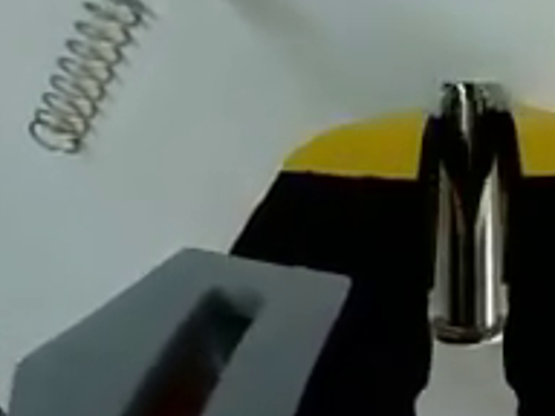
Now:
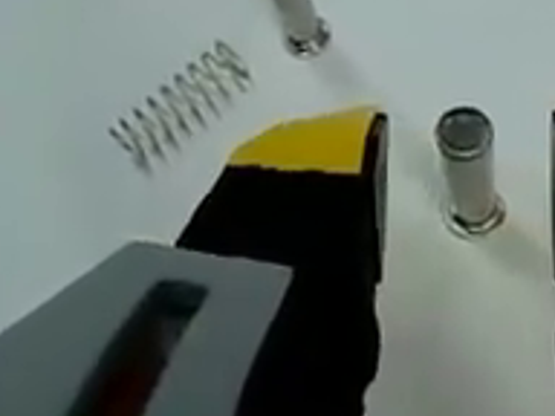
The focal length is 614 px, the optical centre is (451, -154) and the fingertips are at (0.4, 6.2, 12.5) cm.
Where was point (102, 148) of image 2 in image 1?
[36, 143]
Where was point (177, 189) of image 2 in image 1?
[117, 179]
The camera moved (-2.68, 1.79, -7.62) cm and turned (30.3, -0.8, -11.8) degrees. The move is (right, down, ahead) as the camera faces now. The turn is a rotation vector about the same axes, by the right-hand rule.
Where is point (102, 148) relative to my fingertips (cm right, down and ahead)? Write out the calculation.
Match in image 1: (36, 143)
Lens distortion: significant, but it mostly cancels in the depth
Without the rotation = (36, 143) rotated by (-30.3, 0.8, 11.8) degrees = (-283, 565)
Shift in y = 565 − 148 = 417 px
Pixels from centre = 565 − (-154) = 719 px
Depth = (focal length × move down − pixels from centre × move ahead) / shift = (614 × 1.79 − 719 × (-7.62)) / 417 = (1099.06 − (-5478.78)) / 417 = 6577.84 / 417 = 15.8 cm
Right of the camera ≈ -11.3 cm
Down from the camera ≈ 9.8 cm
Offset = (right, down, depth) − fingertips = (-11.3, 9.8, 15.8) − (0.4, 6.2, 12.5) = (-11.7, 3.6, 3.3) cm
Would closing now pinch that exact spot? no
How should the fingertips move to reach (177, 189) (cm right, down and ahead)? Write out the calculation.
Match in image 1: (117, 179)
Lens distortion: significant, but it mostly cancels in the depth
Without the rotation = (117, 179) rotated by (-30.3, 0.8, 11.8) degrees = (-213, 681)
Shift in y = 681 − 189 = 492 px
Pixels from centre = 681 − (-154) = 835 px
Depth = (focal length × move down − pixels from centre × move ahead) / shift = (614 × 1.79 − 835 × (-7.62)) / 492 = (1099.06 − (-6362.7)) / 492 = 7461.76 / 492 = 15.2 cm
Right of the camera ≈ -8.3 cm
Down from the camera ≈ 10.4 cm
Offset = (right, down, depth) − fingertips = (-8.3, 10.4, 15.2) − (0.4, 6.2, 12.5) = (-8.7, 4.2, 2.7) cm
Would closing now pinch that exact spot? no
